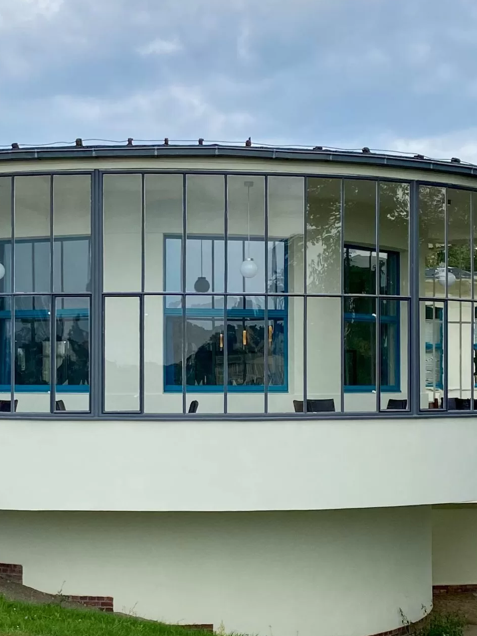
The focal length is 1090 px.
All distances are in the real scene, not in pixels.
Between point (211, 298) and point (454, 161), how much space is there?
3611 mm

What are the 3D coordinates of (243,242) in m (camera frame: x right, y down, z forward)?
(0.05, -0.97, 14.08)

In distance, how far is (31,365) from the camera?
1365cm

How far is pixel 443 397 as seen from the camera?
14.8m

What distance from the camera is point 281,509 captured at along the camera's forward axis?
42.8 feet

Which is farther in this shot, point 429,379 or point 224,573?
point 429,379

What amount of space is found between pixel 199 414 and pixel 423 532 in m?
4.99

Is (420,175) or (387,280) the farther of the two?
(387,280)

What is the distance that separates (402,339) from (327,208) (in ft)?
7.80

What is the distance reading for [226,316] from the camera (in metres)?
13.4

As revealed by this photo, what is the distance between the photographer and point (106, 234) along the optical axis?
1398 centimetres

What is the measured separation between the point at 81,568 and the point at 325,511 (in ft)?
10.7

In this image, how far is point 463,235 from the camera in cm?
1710

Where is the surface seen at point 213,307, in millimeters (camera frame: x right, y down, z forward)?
(-315, -126, 13541)

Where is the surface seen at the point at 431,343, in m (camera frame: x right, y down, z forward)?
(3.13, 0.43, 17.88)

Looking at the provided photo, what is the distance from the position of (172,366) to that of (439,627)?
5.87 metres

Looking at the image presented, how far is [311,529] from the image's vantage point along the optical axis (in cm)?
1417

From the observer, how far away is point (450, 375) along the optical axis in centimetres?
1932

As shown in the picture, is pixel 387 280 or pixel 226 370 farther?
pixel 387 280

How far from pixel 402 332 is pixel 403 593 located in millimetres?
3721

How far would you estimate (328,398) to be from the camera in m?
14.6
